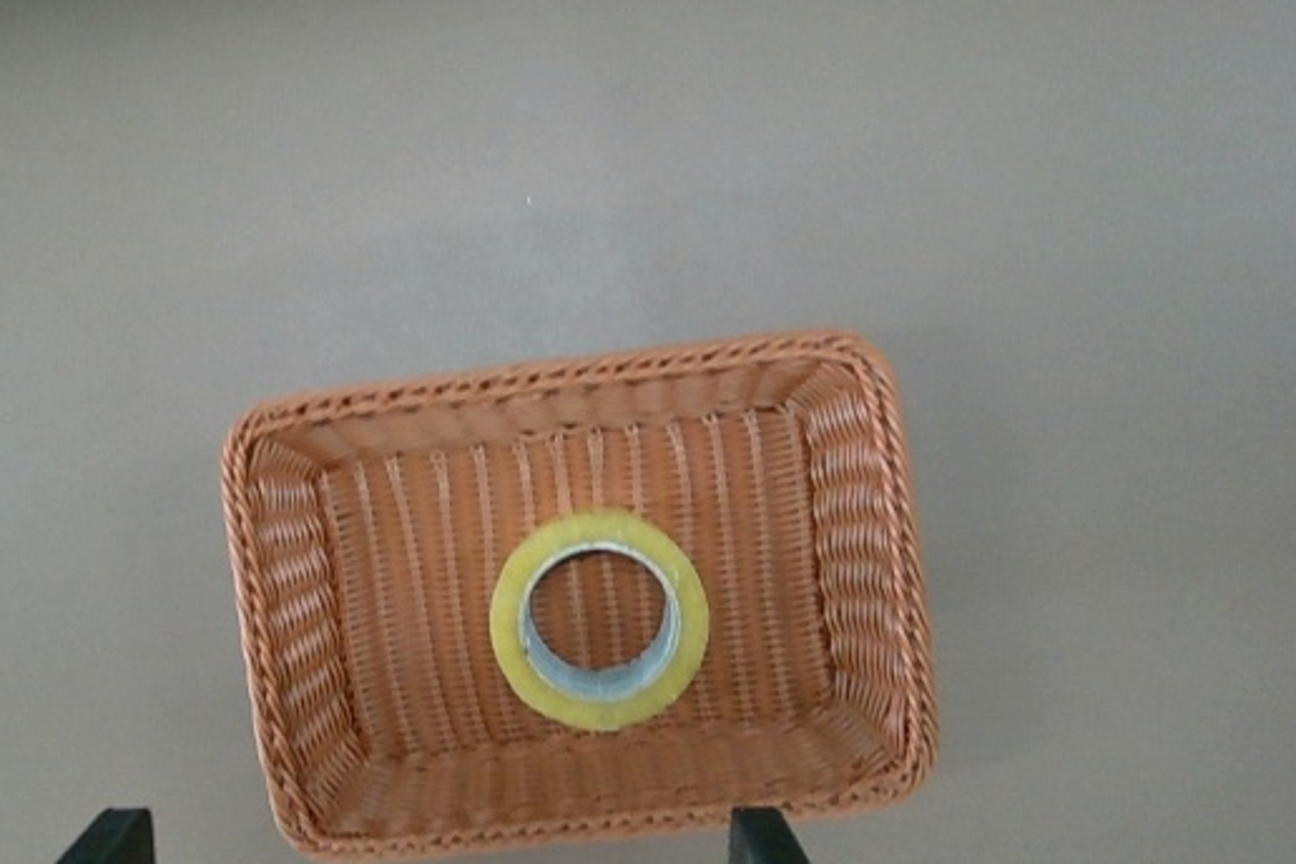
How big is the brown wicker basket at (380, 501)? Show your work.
True span ~ 34.2 cm
Edges: (244, 640), (917, 559)
Span in pixels = sqrt((917 - 244)**2 + (640 - 559)**2) = 678 px
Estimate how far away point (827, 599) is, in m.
0.54
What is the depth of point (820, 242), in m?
0.54
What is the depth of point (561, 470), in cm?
54.7
